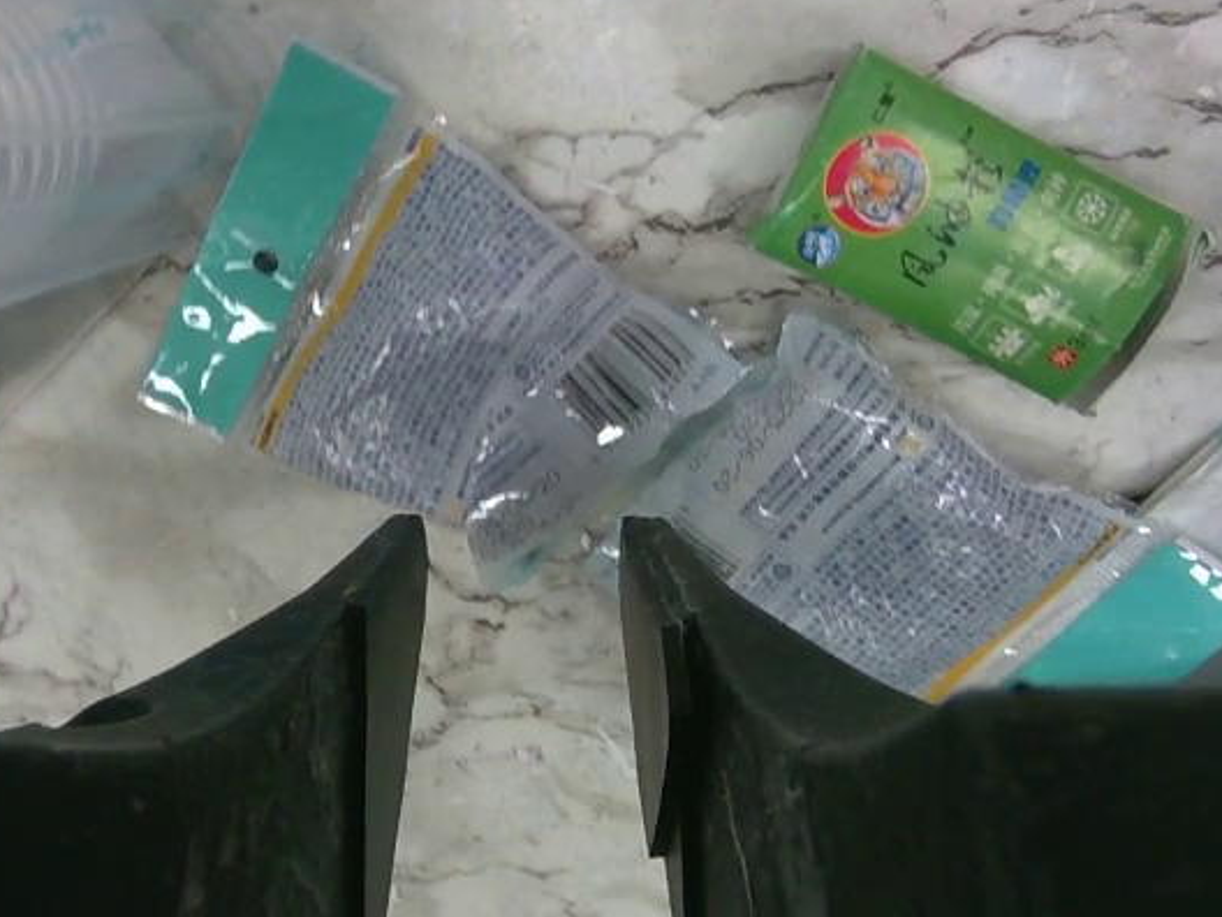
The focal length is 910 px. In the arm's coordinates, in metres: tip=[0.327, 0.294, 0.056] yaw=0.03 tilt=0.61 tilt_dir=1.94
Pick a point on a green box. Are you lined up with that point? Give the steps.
Green box: pixel (922, 207)
Where the gripper would land if lowered vertically: (554, 481)
Offset right in the image ≈ 0.059 m
Offset up in the image ≈ 0.052 m
Image right, in the arm's axes = (cos(yaw), sin(yaw)) = (cos(0.03), sin(0.03)) = (1.000, 0.030)
Image up, in the arm's axes = (-sin(yaw), cos(yaw)) = (-0.030, 1.000)
Move = offset right × image right + offset up × image up = 0.059 × (1.000, 0.030) + 0.052 × (-0.030, 1.000) = (0.057, 0.054) m
Goal = tip + move = (0.327, 0.294) + (0.057, 0.054) = (0.384, 0.348) m
Distance to move = √(0.057² + 0.054²) = 0.079 m
Lined up (within 0.02 m)? 0.079 ≥ 0.02, so no
